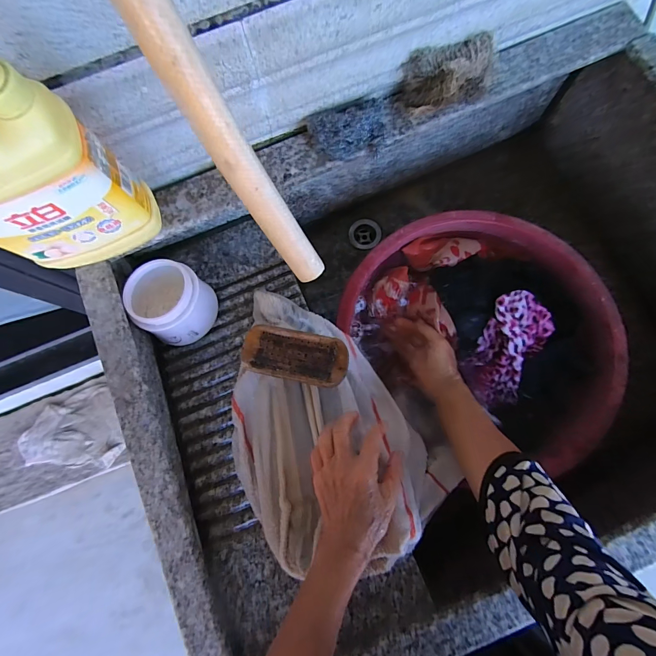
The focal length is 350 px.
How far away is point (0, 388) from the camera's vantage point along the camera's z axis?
0.945 metres

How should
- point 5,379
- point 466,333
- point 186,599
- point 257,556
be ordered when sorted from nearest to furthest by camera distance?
point 186,599 < point 257,556 < point 466,333 < point 5,379

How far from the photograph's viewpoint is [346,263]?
60.8 centimetres

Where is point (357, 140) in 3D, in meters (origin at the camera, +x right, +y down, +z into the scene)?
(0.035, -0.228, 0.425)

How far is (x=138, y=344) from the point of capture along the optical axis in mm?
456

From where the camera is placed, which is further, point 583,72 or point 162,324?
point 583,72

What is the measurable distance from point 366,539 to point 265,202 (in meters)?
0.315

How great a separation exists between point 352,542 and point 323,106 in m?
0.480

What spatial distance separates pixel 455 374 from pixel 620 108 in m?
0.450

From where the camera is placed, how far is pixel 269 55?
1.102 feet

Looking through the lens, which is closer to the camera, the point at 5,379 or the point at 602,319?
the point at 602,319

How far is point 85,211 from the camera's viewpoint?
328mm

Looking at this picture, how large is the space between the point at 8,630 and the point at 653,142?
1.914m

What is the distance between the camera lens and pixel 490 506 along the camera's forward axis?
0.339m

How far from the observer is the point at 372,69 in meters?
0.406

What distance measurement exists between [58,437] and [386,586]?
1.067 metres

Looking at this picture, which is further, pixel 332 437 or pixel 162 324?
pixel 162 324

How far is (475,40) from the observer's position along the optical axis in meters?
0.409

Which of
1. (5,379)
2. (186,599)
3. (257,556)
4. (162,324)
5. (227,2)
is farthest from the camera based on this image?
(5,379)

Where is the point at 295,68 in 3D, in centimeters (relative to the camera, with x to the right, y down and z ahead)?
(-3.4, -27.1, 36.6)

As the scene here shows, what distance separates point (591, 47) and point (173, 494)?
74.0cm

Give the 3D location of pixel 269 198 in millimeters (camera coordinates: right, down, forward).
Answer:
(-36, -81, 219)

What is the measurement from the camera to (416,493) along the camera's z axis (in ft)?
1.357
